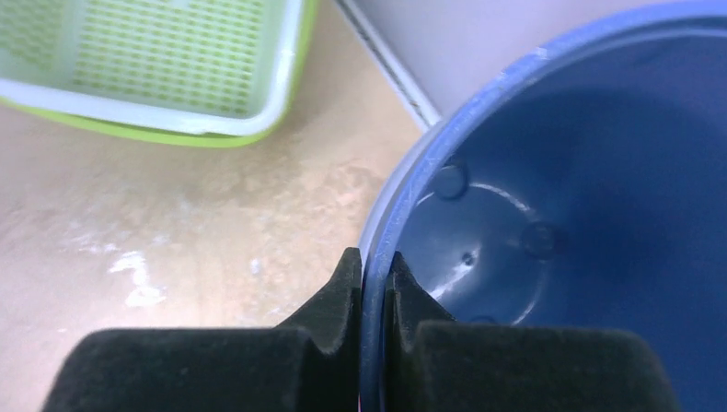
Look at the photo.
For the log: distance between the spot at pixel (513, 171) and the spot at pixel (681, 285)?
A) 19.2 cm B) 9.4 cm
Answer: B
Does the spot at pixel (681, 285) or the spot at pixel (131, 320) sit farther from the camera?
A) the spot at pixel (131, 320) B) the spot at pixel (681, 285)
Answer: A
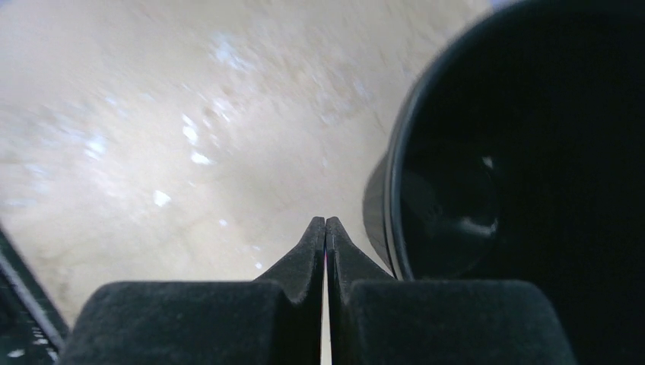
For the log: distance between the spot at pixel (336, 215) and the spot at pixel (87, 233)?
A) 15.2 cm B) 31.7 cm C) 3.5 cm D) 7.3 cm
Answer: B
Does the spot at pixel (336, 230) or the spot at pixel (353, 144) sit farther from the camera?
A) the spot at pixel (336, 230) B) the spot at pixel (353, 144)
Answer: B
